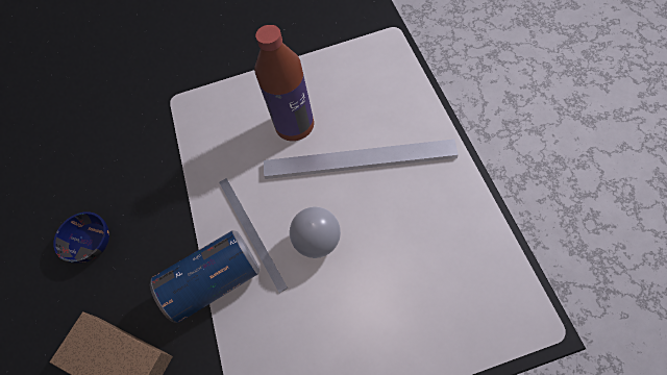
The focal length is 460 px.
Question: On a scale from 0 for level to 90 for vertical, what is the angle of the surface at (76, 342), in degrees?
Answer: 0

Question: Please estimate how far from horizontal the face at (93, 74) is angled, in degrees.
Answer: 0

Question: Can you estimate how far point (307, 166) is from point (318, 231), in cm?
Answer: 13.8

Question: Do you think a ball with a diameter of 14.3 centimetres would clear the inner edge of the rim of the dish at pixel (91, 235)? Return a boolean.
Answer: false

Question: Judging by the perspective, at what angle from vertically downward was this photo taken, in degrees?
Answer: 27

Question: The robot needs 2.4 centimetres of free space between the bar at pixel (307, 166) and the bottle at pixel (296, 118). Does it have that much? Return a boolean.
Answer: true

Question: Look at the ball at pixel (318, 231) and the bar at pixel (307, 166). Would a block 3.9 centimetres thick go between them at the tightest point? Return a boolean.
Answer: true

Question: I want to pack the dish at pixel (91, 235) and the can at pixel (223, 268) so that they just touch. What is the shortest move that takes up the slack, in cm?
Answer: 10.6

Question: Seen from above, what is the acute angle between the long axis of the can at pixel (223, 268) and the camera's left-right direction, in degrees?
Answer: 32

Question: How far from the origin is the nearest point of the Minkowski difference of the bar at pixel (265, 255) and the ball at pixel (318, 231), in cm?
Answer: 4.0

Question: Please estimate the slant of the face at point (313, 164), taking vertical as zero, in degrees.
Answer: 90

